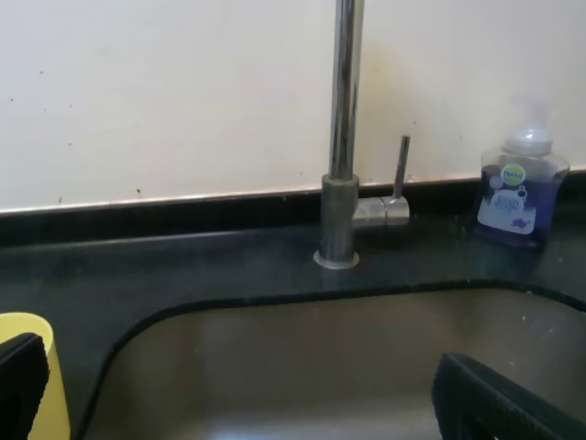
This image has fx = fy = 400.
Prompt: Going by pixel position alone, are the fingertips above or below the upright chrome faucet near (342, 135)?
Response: below

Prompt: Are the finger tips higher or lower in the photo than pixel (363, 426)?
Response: higher

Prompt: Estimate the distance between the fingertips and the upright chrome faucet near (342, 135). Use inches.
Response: 12.7

